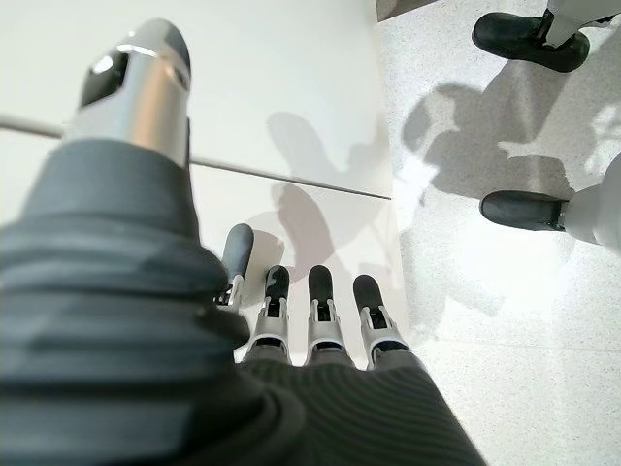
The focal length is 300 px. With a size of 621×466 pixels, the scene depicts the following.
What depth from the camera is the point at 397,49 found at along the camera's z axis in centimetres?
66.6

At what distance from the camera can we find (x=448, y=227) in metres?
0.65

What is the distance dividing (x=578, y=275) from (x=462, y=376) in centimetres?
29.0

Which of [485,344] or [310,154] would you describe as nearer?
[310,154]

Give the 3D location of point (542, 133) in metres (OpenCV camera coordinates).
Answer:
(0.471, -0.152, 0.582)

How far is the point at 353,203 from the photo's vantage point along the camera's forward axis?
14.81 inches

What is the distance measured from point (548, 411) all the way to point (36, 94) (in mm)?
856

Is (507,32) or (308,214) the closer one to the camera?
(308,214)

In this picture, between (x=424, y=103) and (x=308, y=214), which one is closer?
(x=308, y=214)

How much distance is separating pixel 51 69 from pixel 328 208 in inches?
9.23

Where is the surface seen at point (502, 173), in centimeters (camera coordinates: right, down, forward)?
(41.4, -8.2, 60.7)

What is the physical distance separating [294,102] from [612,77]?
647mm

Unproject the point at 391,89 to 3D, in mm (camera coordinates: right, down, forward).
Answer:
(222, -273, 672)

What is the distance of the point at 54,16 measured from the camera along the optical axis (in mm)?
101

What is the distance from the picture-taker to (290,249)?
8.83 inches

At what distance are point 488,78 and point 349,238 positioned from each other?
50.6 centimetres

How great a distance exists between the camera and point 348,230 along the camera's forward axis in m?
0.35

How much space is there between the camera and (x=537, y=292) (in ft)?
1.95

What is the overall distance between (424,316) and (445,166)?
0.32m

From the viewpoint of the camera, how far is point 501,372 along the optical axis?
61.9 cm

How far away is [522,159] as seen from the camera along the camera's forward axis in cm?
59.5
